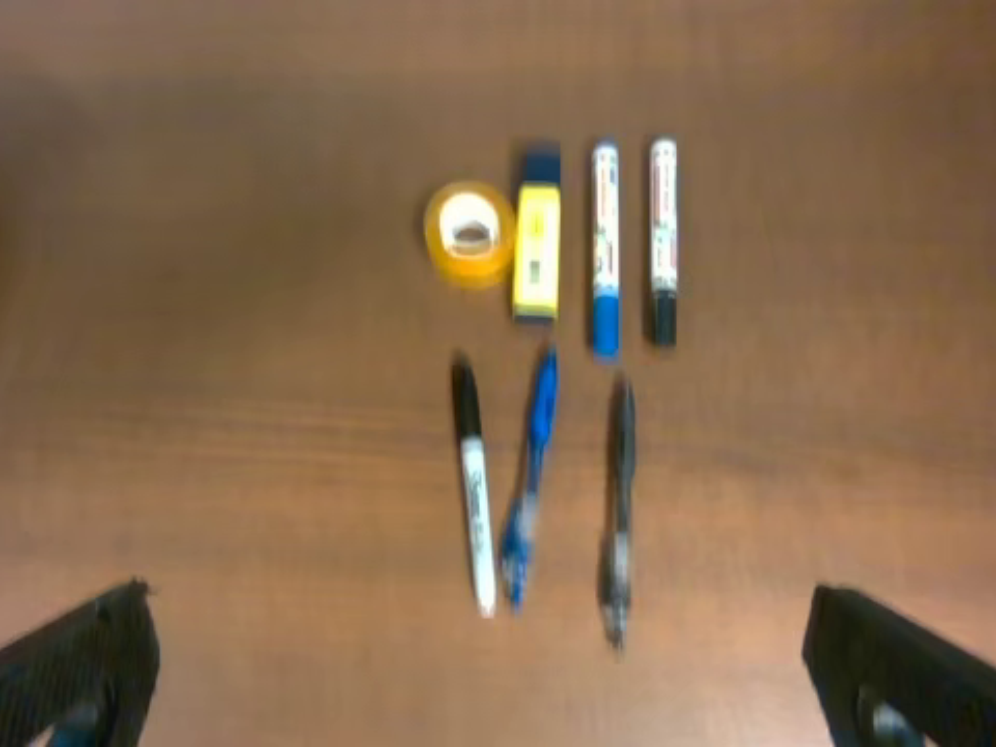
- For the yellow tape roll seen at (467,214), what's the left/right correction for the gripper?
- It's 1.5 centimeters left.
- Give me the fingertip distance to the blue pen seen at (519,536).
- About 26.9 centimeters straight-line.
- How far does the hand have to reach forward to get level with the yellow tape roll seen at (467,214)?
- It's 34.0 centimeters.
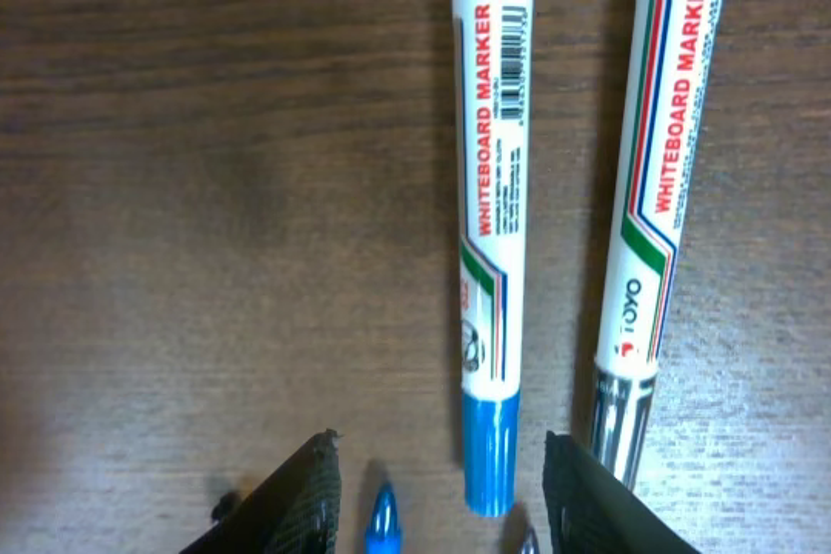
- For the dark blue cap seen at (488,416), what's the left/right correction for the gripper?
- It's 1.1 centimeters right.
- How far does the hand have to reach forward to get level with the dark blue cap seen at (488,416)?
- It's 2.9 centimeters.
